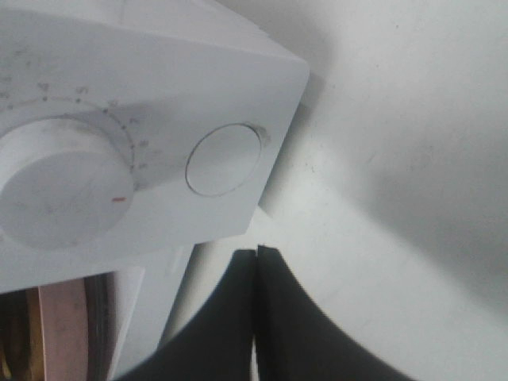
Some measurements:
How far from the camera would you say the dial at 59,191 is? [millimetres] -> Depth: 112 mm.
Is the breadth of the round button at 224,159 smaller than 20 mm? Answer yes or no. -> No
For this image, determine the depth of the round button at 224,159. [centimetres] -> Its depth is about 16.3 cm.
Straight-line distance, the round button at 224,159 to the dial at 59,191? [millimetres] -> I'd say 67 mm.
